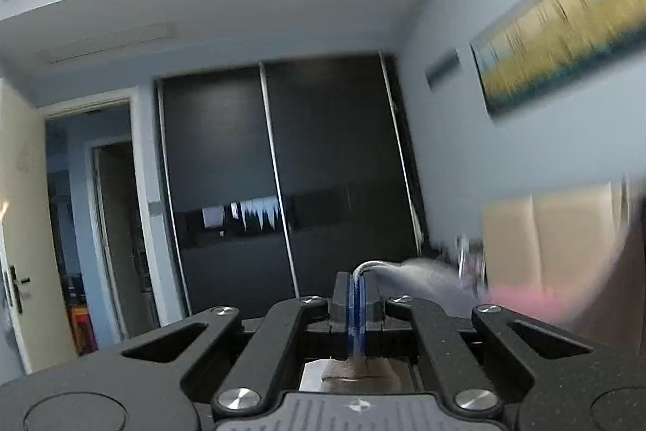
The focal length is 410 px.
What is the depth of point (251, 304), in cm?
256.9
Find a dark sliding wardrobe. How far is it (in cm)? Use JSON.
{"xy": [291, 181], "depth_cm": 274.7}
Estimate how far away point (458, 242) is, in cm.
252.0
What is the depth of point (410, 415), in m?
0.058
